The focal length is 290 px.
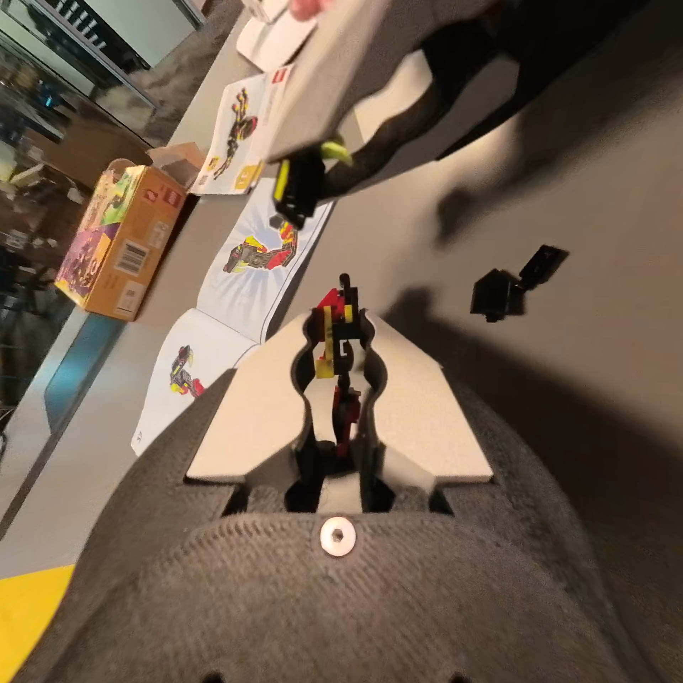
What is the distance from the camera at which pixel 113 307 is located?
0.298 metres

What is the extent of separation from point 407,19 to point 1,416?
3975mm

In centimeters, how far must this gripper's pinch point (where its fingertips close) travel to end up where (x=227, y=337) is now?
10.8

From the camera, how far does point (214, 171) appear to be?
30.8 centimetres

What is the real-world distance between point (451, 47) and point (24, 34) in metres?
6.125

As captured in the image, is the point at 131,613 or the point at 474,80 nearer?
the point at 131,613

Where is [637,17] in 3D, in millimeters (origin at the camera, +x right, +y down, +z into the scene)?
(142, -155, 137)

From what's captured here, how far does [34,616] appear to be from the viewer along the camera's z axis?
18.7 centimetres

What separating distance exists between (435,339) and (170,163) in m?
0.322

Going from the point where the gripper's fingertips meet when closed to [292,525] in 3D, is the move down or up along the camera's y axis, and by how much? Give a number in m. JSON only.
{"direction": "down", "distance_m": 0.048}

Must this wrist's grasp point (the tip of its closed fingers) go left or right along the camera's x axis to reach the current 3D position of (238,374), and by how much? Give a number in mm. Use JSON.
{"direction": "left", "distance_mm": 33}

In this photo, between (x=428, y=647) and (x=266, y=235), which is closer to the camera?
(x=428, y=647)

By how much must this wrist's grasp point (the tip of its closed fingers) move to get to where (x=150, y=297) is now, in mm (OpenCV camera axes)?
(-209, -33, 161)

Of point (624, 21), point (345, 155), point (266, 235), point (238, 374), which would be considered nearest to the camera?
point (238, 374)

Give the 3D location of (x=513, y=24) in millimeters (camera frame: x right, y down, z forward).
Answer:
(60, -110, 100)

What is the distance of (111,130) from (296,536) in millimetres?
2861

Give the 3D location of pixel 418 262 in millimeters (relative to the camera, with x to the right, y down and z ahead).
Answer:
(43, -45, 162)

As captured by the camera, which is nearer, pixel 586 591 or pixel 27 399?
pixel 586 591

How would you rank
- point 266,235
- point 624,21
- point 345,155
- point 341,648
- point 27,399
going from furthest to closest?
point 27,399
point 266,235
point 624,21
point 345,155
point 341,648

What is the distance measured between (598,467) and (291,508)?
0.139 metres

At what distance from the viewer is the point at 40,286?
3096 millimetres

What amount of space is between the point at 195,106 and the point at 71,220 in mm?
2404

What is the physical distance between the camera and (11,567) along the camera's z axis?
30.6 cm

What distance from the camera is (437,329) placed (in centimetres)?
14.7

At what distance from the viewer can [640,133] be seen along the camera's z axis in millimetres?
124

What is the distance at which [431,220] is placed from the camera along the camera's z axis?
0.165 m

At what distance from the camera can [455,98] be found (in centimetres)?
11.1
